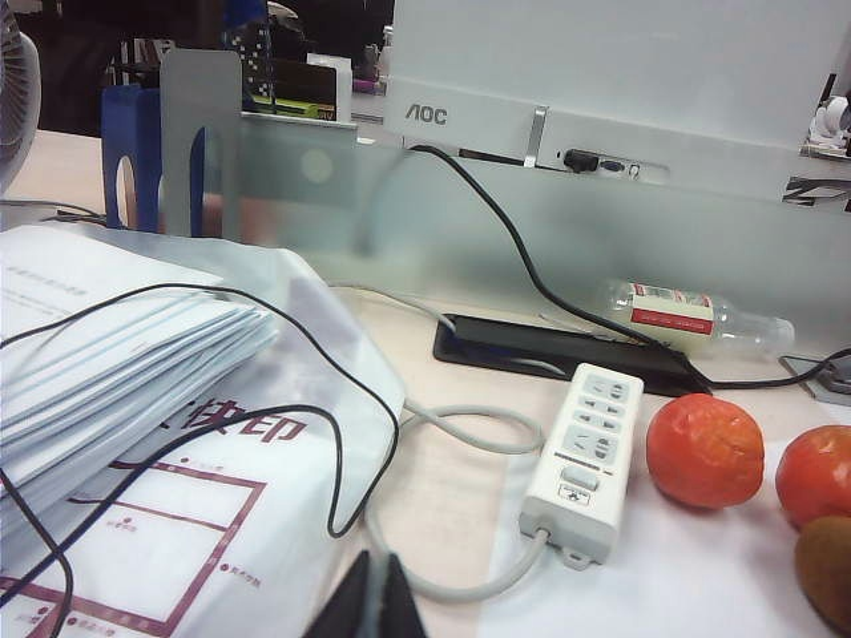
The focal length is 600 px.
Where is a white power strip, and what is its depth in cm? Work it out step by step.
Position in the image: (583, 465)
Endpoints: (541, 454), (628, 477)
Size in the image = sqrt((628 - 541)^2 + (477 - 454)^2) = 90 px
True size ≈ 5.5 cm
Depth = focal length * true size / size in the image = 600 * 5.5 / 90 = 36.7 cm
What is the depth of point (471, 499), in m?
0.392
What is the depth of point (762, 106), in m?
0.709
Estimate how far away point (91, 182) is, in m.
0.939
